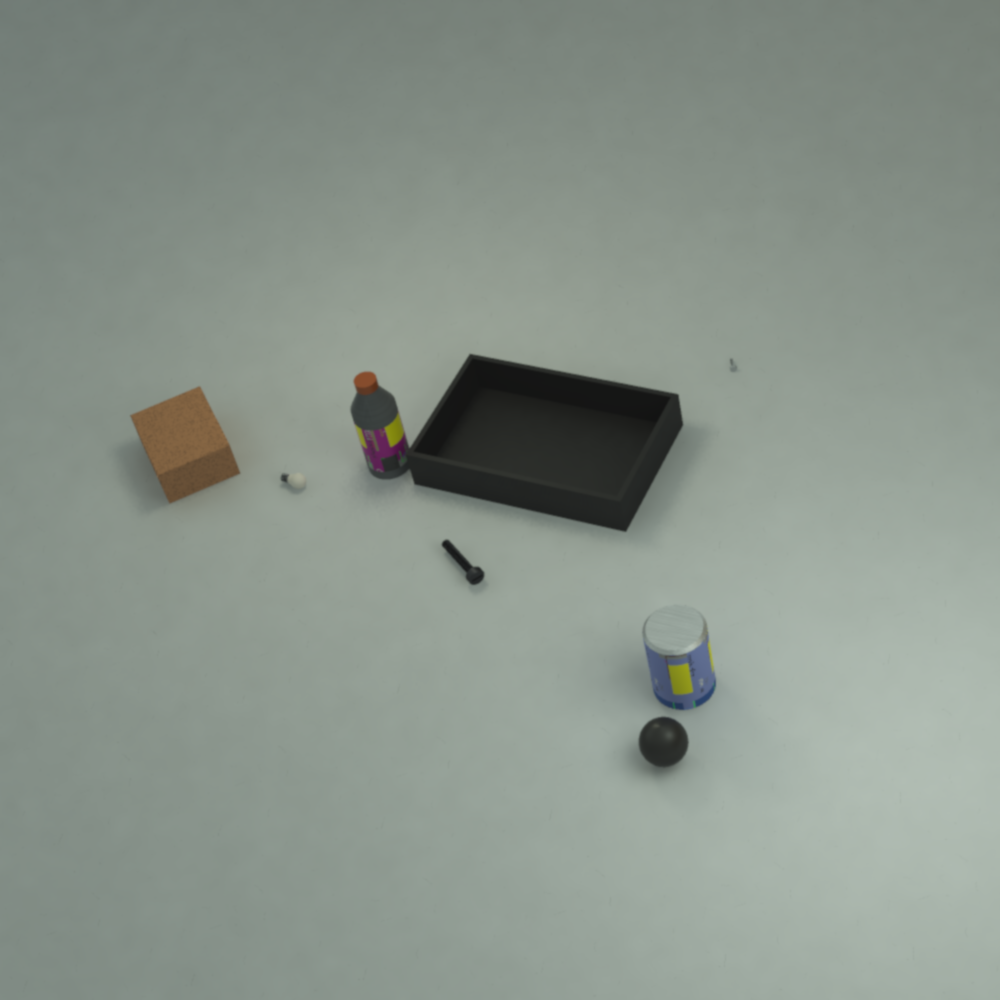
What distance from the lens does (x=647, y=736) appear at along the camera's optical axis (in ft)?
7.702

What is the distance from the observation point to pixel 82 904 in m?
2.388

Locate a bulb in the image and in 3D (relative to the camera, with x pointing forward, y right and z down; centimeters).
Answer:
[294, 479], at (277.4, -27.2, -2.7)

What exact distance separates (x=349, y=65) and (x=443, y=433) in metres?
0.925

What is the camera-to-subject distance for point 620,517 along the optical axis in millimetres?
2616

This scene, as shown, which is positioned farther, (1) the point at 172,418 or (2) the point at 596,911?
(1) the point at 172,418

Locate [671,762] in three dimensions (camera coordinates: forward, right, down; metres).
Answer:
(2.349, 0.192, 0.294)

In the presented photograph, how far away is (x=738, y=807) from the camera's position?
2323 millimetres

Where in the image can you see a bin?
(546, 441)

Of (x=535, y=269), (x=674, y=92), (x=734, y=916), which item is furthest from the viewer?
(x=674, y=92)

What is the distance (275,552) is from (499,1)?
1.226m

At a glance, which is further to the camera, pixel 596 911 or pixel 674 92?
pixel 674 92

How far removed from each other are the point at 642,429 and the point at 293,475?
46.5cm

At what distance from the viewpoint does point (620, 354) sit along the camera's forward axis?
285.8cm

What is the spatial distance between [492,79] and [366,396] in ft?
2.856

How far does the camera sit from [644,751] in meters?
2.352

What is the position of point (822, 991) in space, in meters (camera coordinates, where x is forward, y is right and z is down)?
(2.152, 0.331, 0.504)

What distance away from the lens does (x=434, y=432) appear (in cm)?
276.1

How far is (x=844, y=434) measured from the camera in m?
2.683
